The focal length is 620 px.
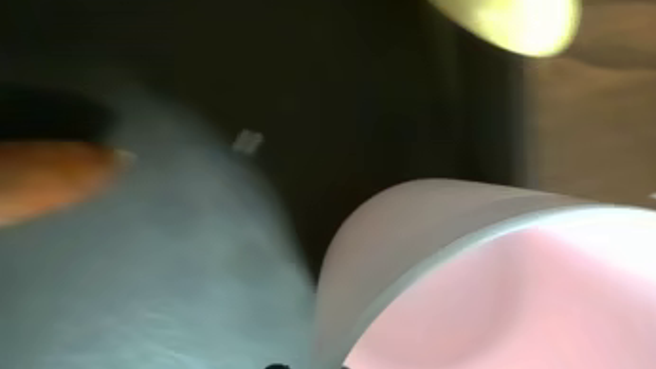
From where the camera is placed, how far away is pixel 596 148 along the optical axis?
0.646 ft

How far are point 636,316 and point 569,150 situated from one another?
0.275ft

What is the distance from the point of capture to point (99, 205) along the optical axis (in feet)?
0.480

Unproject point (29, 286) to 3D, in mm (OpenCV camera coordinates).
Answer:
(-72, 24, 144)

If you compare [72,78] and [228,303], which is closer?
[72,78]

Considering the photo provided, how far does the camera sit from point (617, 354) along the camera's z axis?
0.122m

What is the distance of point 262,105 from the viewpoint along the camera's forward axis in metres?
0.156

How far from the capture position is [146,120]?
14.7cm

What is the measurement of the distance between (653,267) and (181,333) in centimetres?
11.0

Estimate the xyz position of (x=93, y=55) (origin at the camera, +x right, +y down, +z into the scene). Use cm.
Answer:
(-5.4, -3.0, 14.0)

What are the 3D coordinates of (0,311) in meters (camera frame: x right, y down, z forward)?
(-0.078, 0.030, 0.143)

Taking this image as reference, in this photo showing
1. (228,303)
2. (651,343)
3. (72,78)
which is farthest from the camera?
(228,303)

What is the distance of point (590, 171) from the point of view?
0.649 feet

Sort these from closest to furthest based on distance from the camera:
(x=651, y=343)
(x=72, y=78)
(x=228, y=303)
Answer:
(x=651, y=343) → (x=72, y=78) → (x=228, y=303)

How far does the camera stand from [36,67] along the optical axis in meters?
0.136

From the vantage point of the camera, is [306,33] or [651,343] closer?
[651,343]

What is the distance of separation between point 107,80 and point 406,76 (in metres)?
0.078

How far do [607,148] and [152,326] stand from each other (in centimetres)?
14.8

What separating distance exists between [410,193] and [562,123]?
62mm

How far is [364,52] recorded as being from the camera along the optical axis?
0.162 meters

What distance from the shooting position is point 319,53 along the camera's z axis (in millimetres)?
158

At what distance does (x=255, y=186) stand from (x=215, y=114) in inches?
0.84
